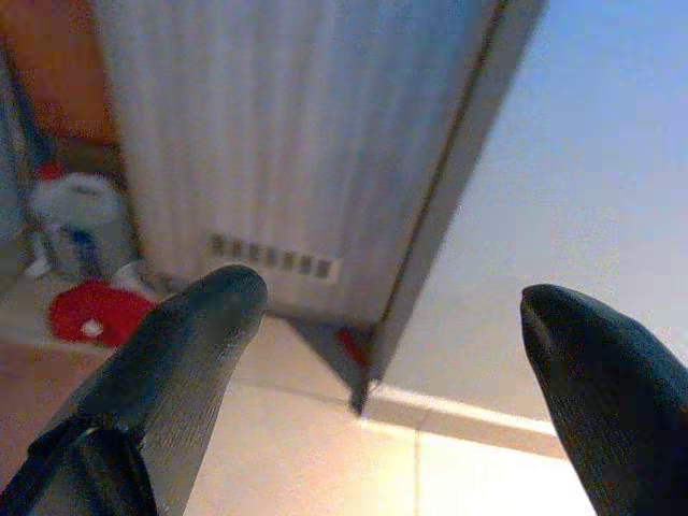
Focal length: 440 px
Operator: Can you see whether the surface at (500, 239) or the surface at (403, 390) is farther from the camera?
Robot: The surface at (403, 390).
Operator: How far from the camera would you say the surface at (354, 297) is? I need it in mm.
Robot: 873 mm or so.
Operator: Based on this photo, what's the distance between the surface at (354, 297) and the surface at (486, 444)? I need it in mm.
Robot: ~392 mm
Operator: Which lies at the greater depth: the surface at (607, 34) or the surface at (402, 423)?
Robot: The surface at (402, 423), I'd say.
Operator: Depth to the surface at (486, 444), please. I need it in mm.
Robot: Somewhere near 867 mm.
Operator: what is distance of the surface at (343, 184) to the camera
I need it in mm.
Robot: 713 mm.
